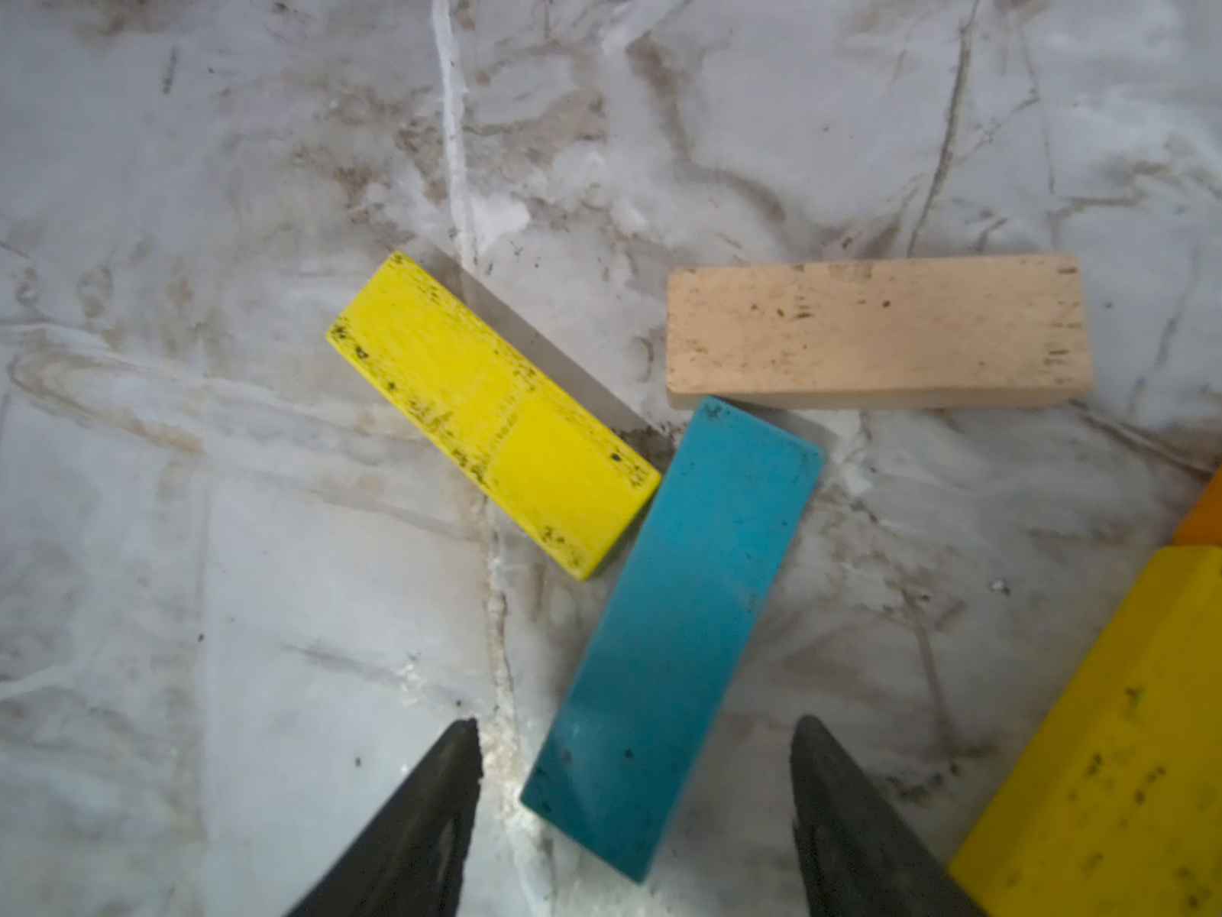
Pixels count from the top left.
the flat teal-blue wooden plank at pixel 680,604 aperture needed: 2.9 cm
the marble worktop at pixel 151,554 camera depth: 14.2 cm
the marble worktop at pixel 151,554 to the flat teal-blue wooden plank at pixel 680,604 straight line: 14.7 cm
the flat teal-blue wooden plank at pixel 680,604 camera depth: 10.9 cm
